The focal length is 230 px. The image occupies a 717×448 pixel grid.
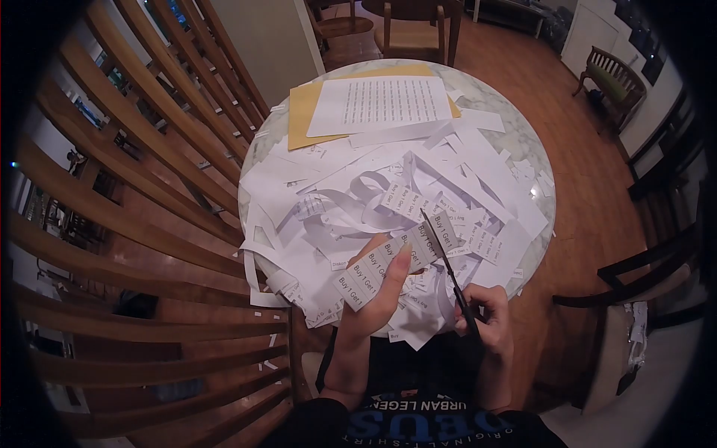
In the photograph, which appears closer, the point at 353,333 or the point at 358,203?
the point at 353,333

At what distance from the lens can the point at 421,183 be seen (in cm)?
37.5

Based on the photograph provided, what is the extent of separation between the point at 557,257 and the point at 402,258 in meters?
1.20

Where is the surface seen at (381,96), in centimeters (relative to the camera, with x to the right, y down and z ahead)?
(4.5, -30.6, 46.4)

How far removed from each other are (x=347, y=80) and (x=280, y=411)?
1307 millimetres

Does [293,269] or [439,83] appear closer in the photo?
[293,269]

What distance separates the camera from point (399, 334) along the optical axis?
311 mm

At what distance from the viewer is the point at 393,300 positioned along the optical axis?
20.4 cm

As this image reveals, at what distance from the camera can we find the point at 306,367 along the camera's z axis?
1.702 ft

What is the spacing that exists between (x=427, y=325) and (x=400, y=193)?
19.8 centimetres

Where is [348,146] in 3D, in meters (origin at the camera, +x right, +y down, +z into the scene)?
(-0.026, -0.162, 0.425)

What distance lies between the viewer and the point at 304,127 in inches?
18.20

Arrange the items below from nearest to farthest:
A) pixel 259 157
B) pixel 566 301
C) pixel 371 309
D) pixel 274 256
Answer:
pixel 371 309 < pixel 274 256 < pixel 259 157 < pixel 566 301

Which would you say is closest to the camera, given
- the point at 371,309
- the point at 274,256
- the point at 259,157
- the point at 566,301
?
the point at 371,309

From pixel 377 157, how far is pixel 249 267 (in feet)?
1.01

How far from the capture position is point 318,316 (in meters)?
0.33

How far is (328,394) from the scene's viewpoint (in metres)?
0.30

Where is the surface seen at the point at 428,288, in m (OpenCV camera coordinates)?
(0.099, 0.085, 0.325)

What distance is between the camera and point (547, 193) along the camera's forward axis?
13.37 inches

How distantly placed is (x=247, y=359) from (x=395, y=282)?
0.71m

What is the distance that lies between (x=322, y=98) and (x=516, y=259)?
0.54 metres

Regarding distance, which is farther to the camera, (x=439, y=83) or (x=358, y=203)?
(x=439, y=83)

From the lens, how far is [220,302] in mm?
530
